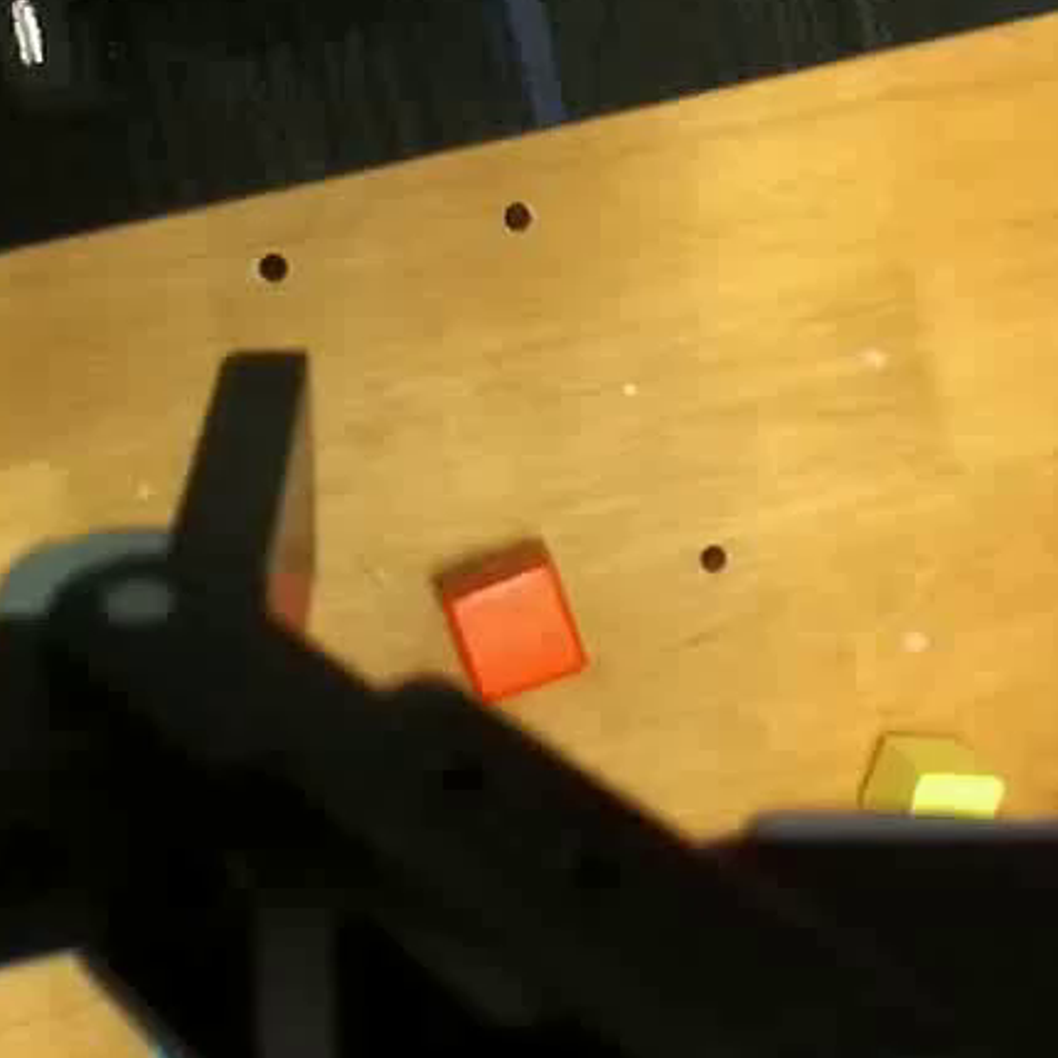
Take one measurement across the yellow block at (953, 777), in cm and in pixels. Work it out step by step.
Physical size: about 4.5 cm
Edges: (868, 771), (1003, 781)
Apparent size = sqrt((1003 - 868)^2 + (781 - 771)^2) = 135 px
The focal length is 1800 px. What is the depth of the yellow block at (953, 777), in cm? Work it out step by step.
Depth = focal length * physical size / apparent size = 1800 * 4.5 / 135 = 60.0 cm
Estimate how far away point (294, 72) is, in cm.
136.2
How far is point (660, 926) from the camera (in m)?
0.079
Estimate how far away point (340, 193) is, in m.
0.585
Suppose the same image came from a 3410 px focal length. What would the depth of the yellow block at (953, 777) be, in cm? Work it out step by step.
Depth = focal length * physical size / apparent size = 3410 * 4.5 / 135 = 113.7 cm
